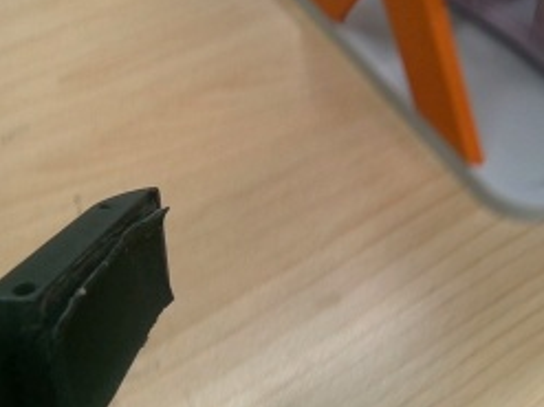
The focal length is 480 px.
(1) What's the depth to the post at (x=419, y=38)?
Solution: 0.172 m.
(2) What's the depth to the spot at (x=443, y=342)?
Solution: 0.164 m.
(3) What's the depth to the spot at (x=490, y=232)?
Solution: 0.181 m.
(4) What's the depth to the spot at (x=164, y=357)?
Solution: 0.177 m.
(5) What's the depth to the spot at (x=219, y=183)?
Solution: 0.213 m.
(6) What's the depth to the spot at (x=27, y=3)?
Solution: 0.304 m.
